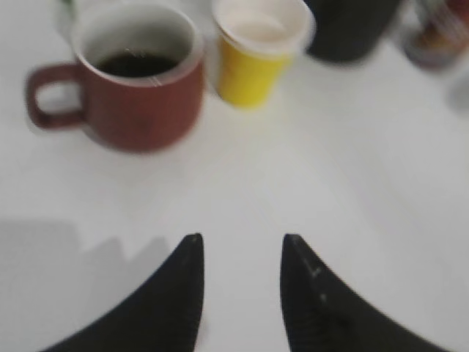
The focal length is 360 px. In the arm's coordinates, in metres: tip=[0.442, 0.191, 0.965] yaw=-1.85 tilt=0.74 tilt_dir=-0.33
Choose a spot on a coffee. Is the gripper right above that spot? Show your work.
Coffee: pixel (127, 64)
Spot straight below the gripper: (229, 281)
Error right in the picture ≈ -0.072 m
Error up in the picture ≈ 0.136 m
Picture right, in the arm's axes = (cos(yaw), sin(yaw)) = (cos(-1.85), sin(-1.85)) = (-0.276, -0.961)
Picture up, in the arm's axes = (-sin(yaw), cos(yaw)) = (0.961, -0.276)
Move = error right × picture right + error up × picture up = -0.072 × (-0.276, -0.961) + 0.136 × (0.961, -0.276) = (0.151, 0.032) m
Target = tip + move = (0.442, 0.191) + (0.151, 0.032) = (0.593, 0.223) m
Distance to move = √(0.151² + 0.032²) = 0.154 m
Lined up (within 0.02 m)? 0.154 ≥ 0.02, so no
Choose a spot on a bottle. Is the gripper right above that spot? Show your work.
Bottle: pixel (344, 36)
Spot straight below the gripper: (229, 281)
Error right in the picture ≈ 0.087 m
Error up in the picture ≈ 0.186 m
Picture right, in the arm's axes = (cos(yaw), sin(yaw)) = (cos(-1.85), sin(-1.85)) = (-0.276, -0.961)
Picture up, in the arm's axes = (-sin(yaw), cos(yaw)) = (0.961, -0.276)
Move = error right × picture right + error up × picture up = 0.087 × (-0.276, -0.961) + 0.186 × (0.961, -0.276) = (0.155, -0.135) m
Target = tip + move = (0.442, 0.191) + (0.155, -0.135) = (0.597, 0.056) m
Distance to move = √(0.155² + (-0.135)²) = 0.206 m
Lined up (within 0.02 m)? 0.206 ≥ 0.02, so no
